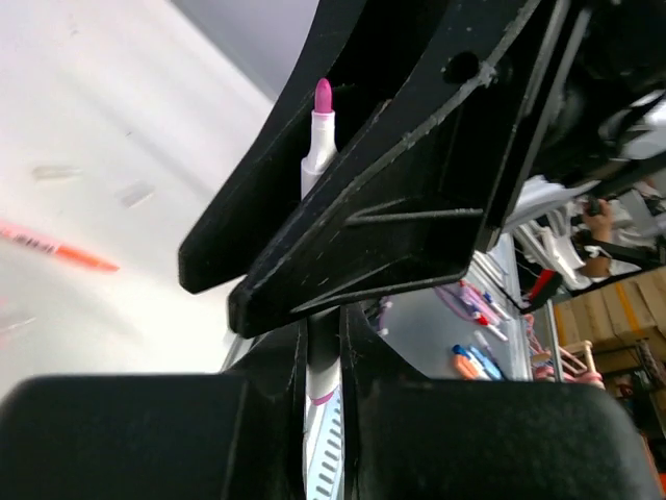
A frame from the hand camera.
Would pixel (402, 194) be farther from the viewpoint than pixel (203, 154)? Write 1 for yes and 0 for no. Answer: 0
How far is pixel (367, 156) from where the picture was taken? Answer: 9.5 cm
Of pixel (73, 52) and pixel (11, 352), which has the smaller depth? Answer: pixel (11, 352)
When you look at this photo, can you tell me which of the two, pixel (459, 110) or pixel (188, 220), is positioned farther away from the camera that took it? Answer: pixel (188, 220)
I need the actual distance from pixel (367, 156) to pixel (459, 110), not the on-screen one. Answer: 3.8 cm
